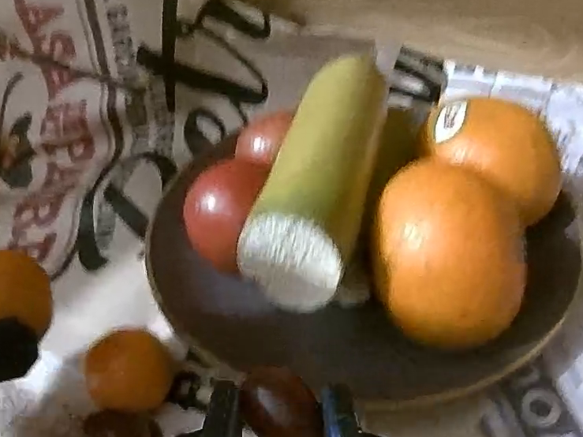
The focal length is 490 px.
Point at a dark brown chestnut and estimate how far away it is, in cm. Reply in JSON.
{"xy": [282, 409], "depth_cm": 11.5}
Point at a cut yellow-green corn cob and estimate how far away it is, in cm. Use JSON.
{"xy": [318, 181], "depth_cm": 14.1}
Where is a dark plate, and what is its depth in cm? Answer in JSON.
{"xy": [369, 366], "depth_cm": 16.0}
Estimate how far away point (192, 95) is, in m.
0.293
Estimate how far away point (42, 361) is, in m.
0.201
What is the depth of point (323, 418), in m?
0.109
